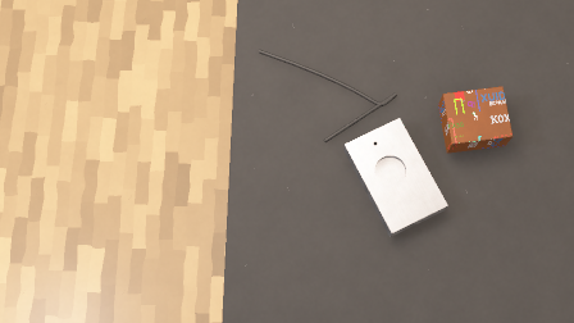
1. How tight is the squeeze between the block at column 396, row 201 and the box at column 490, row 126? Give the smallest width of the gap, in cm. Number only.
4.0
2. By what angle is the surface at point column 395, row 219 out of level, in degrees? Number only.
1
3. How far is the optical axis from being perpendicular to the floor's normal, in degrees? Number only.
73
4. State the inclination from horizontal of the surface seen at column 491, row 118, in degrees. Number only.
0
